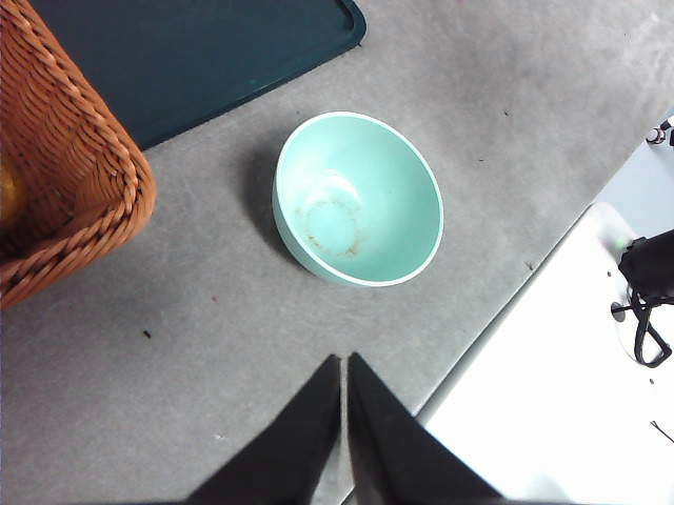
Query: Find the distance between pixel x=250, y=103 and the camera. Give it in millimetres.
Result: Somewhere near 355 millimetres.
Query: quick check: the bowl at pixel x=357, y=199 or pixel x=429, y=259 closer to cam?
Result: I'd say pixel x=429, y=259.
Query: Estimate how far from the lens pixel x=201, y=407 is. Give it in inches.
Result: It's 10.9 inches away.
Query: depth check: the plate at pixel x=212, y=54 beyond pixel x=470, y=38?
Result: No
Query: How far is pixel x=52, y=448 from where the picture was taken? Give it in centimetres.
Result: The camera is 24.2 centimetres from pixel x=52, y=448.
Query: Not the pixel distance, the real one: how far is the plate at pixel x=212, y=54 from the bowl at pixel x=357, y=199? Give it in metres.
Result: approx 0.150 metres
